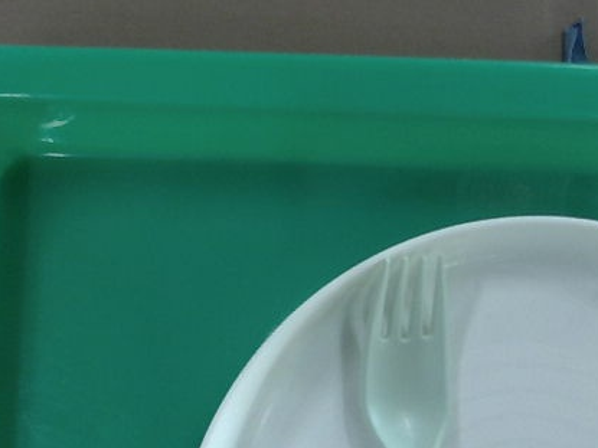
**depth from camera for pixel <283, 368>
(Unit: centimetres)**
It's 18.3 cm away.

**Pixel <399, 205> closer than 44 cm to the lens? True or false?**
true

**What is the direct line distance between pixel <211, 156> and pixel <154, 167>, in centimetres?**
I'd say 1.7 cm.

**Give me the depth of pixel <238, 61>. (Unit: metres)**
It's about 0.168 m away.

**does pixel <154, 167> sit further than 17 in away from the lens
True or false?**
false

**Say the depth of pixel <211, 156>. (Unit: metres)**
Roughly 0.194 m.

